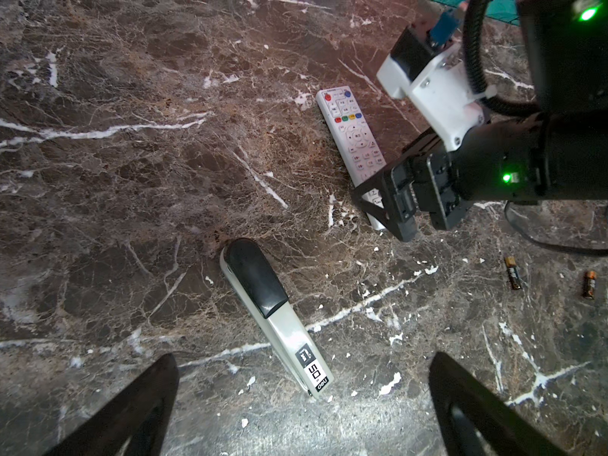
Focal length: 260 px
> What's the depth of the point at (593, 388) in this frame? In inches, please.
Around 13.9in
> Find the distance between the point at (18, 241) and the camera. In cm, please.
Around 21.6cm
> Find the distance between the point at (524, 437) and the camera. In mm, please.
Around 60mm
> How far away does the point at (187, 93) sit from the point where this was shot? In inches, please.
Around 11.4in
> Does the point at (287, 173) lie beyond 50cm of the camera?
Nope
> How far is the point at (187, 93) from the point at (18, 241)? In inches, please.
Around 8.0in
